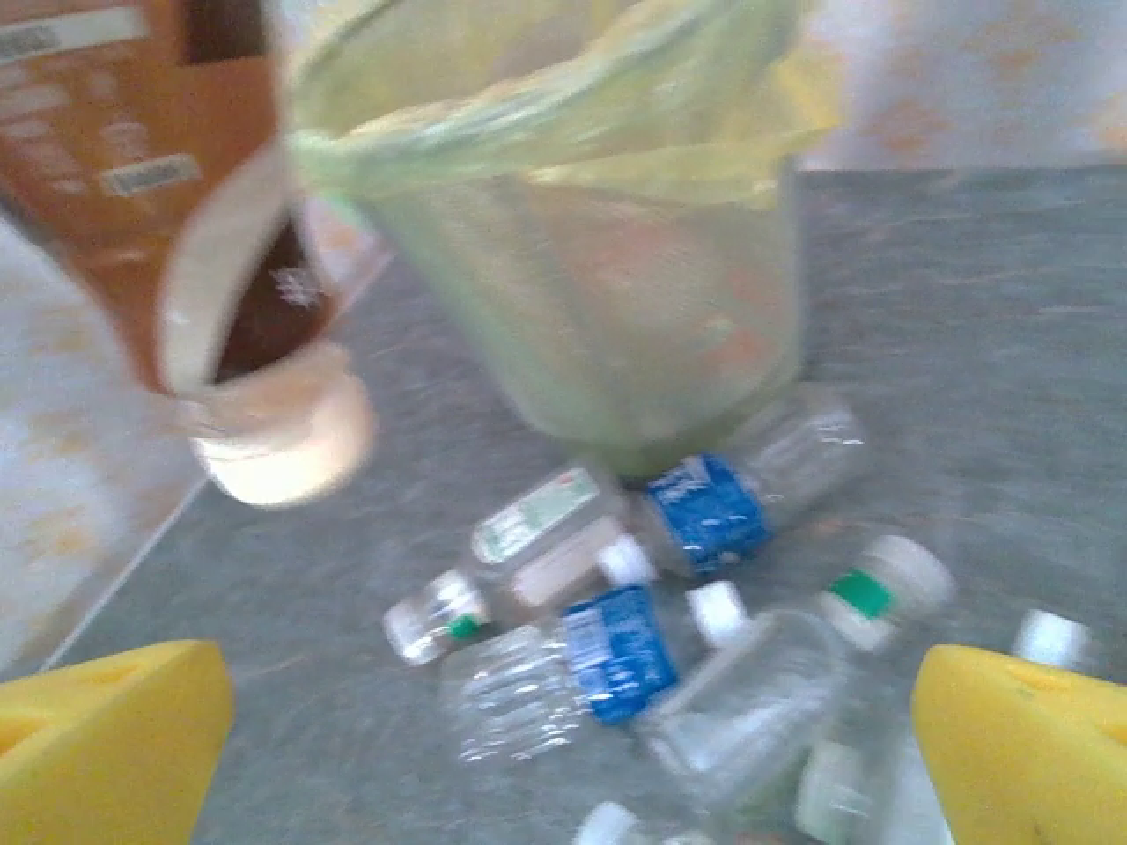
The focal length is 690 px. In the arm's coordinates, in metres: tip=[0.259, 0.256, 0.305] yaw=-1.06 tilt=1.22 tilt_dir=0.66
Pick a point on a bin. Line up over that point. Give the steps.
Bin: pixel (581, 300)
Spot straight below the gripper: below the image
Offset right in the image ≈ -0.037 m
Offset up in the image ≈ 0.225 m
Image right, in the arm's axes = (cos(yaw), sin(yaw)) = (cos(-1.06), sin(-1.06)) = (0.489, -0.872)
Image up, in the arm's axes = (-sin(yaw), cos(yaw)) = (0.872, 0.489)
Move = offset right × image right + offset up × image up = -0.037 × (0.489, -0.872) + 0.225 × (0.872, 0.489) = (0.178, 0.142) m
New position = tip + move = (0.259, 0.256) + (0.178, 0.142) = (0.437, 0.398) m
Length of the move = √(0.178² + 0.142²) = 0.228 m
Lined up to begin with (within 0.02 m)? 0.228 ≥ 0.02, so no
